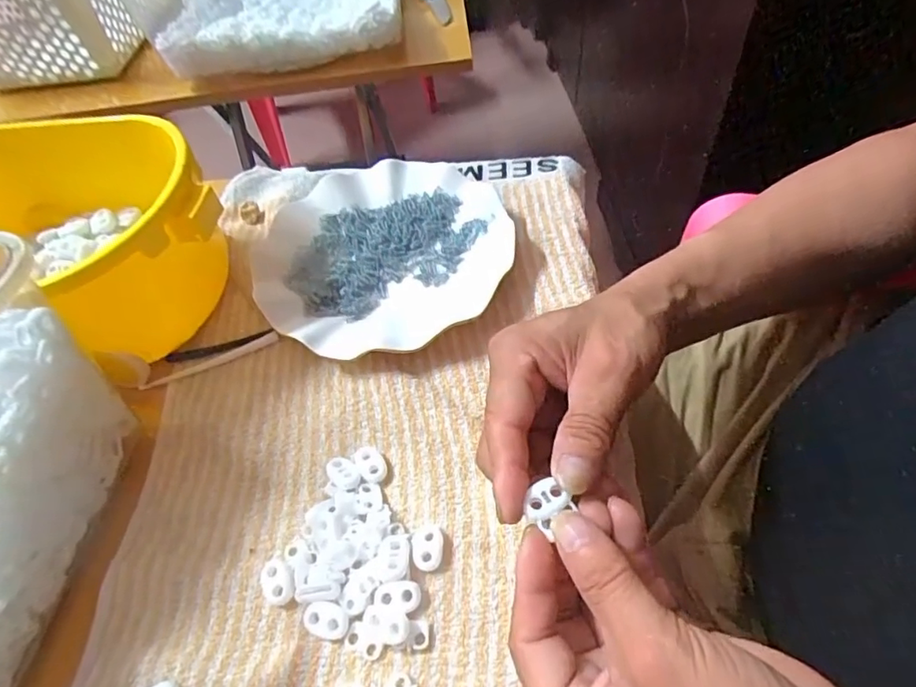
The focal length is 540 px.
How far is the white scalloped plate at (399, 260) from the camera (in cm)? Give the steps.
Endpoints: (251, 256), (515, 256)
Physical size ~ 19.6 cm
Size in the image = 515 - 251 = 264 px
Depth = focal length * physical size / size in the image = 540 * 19.6 / 264 = 40.1 cm
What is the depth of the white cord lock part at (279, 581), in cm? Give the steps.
Endpoints: (277, 557), (277, 606)
Physical size ~ 2.5 cm
Size in the image = 606 - 557 = 49 px
Depth = focal length * physical size / size in the image = 540 * 2.5 / 49 = 27.6 cm
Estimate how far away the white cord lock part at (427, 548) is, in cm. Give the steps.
Endpoints: (427, 525), (427, 572)
Physical size ~ 2.4 cm
Size in the image = 572 - 525 = 47 px
Depth = focal length * physical size / size in the image = 540 * 2.4 / 47 = 27.6 cm
